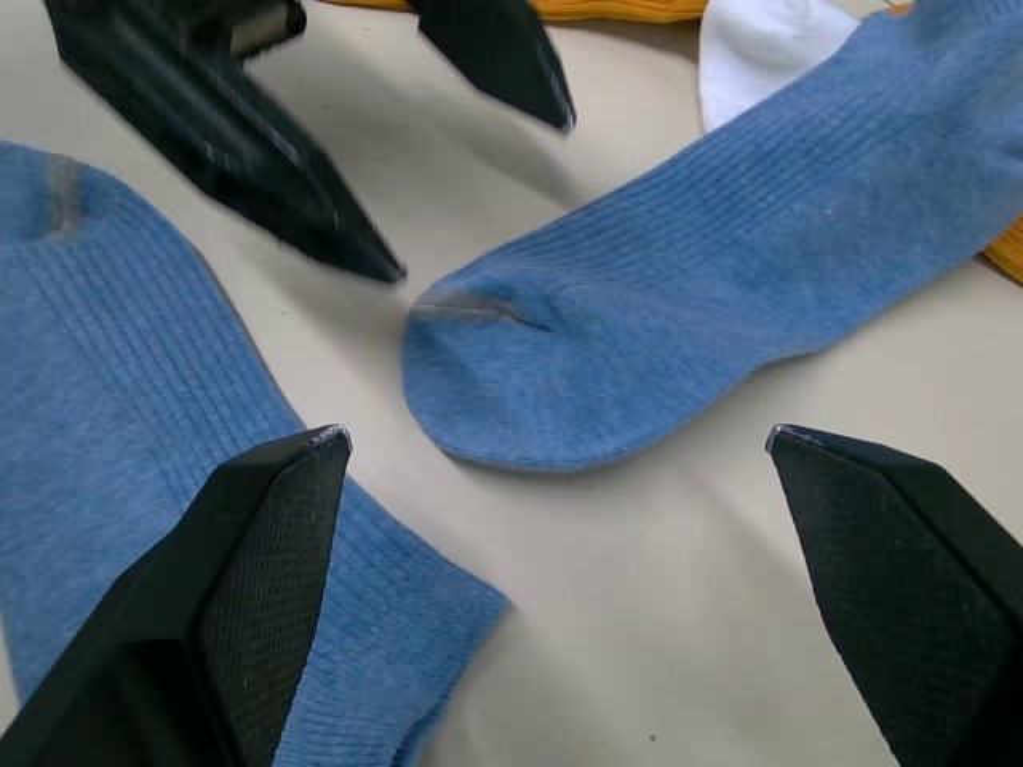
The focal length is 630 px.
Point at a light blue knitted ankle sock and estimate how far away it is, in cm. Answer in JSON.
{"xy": [592, 334], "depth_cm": 16.9}
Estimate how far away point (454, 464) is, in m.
0.16
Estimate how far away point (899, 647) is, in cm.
7.0
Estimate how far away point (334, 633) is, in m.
0.13
